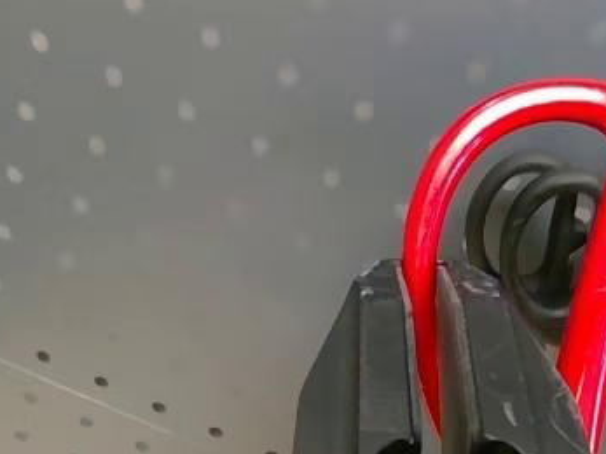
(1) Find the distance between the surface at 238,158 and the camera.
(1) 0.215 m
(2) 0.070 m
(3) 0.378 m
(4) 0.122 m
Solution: 1
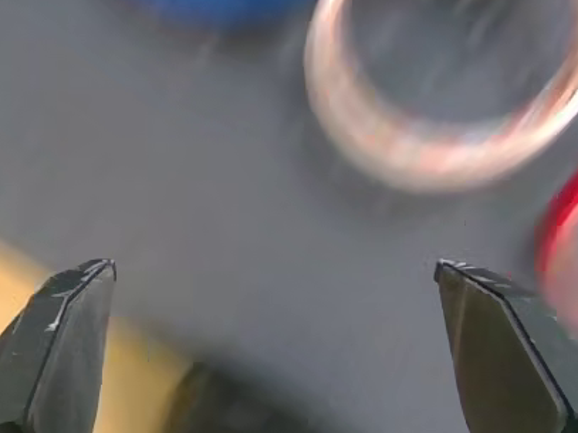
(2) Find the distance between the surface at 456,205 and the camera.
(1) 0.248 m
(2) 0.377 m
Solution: 1
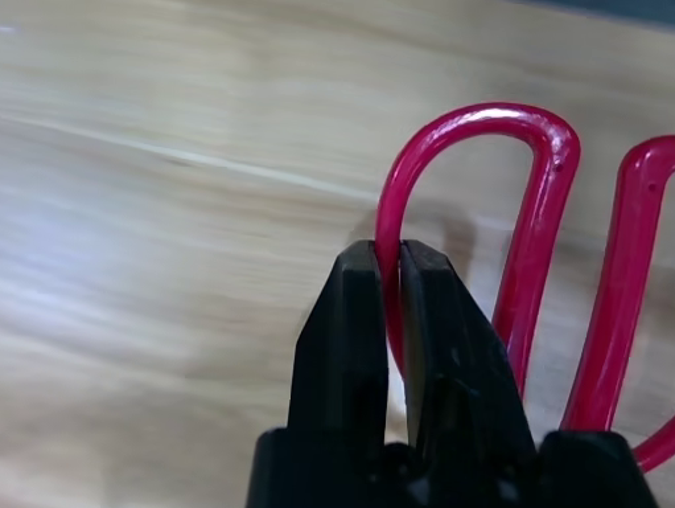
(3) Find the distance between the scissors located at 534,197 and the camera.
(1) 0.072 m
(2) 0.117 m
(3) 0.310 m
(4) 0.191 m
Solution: 2
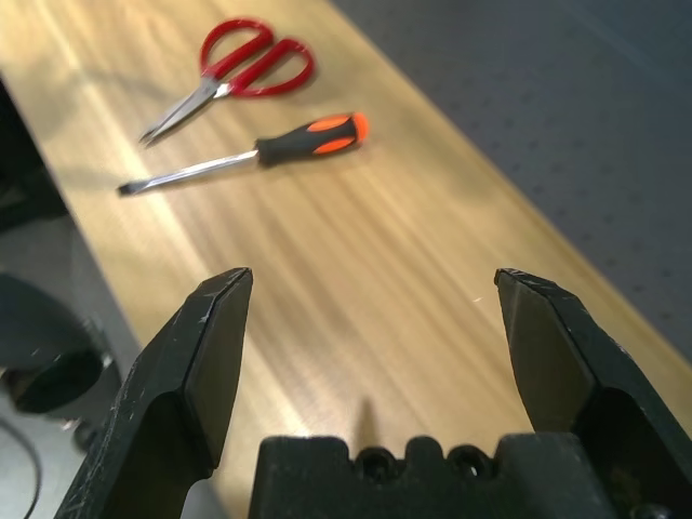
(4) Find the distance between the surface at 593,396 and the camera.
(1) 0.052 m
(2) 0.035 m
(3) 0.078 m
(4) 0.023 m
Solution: 3
